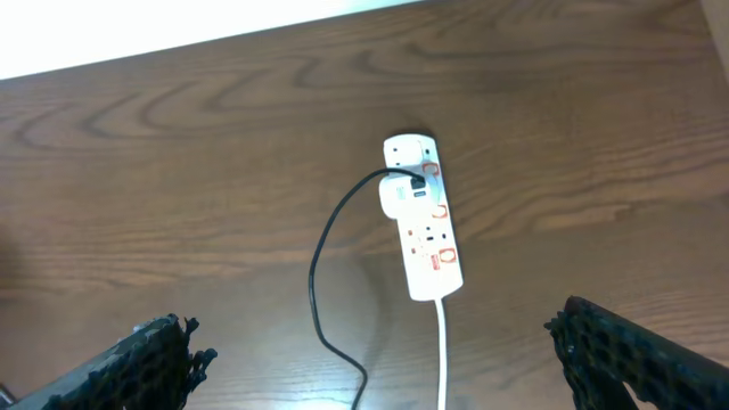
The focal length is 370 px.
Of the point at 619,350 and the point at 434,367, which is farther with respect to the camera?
the point at 434,367

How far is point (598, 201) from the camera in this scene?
1.529 feet

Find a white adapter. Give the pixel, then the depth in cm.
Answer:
(398, 195), 43.2 cm

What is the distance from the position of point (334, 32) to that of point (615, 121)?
40.5 centimetres

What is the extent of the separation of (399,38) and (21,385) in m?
0.708

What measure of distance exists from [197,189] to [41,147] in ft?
0.882

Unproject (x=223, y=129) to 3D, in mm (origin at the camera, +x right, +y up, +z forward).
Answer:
(-199, 107, 534)

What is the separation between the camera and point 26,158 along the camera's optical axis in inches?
22.00

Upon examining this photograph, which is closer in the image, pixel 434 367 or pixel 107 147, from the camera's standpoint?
pixel 434 367

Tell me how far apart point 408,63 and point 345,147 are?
15.1 cm

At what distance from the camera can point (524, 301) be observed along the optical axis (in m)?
0.454

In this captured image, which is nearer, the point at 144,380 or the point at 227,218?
the point at 144,380

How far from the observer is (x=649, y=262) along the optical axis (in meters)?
0.448

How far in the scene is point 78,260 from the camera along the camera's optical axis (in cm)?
52.1

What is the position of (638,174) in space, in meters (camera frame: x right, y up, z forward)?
(0.354, 0.036, 0.467)

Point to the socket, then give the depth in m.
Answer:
(424, 222), 0.454 m

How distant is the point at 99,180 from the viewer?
0.540 meters

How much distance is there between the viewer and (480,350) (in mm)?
449

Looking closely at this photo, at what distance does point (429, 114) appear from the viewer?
19.96 inches
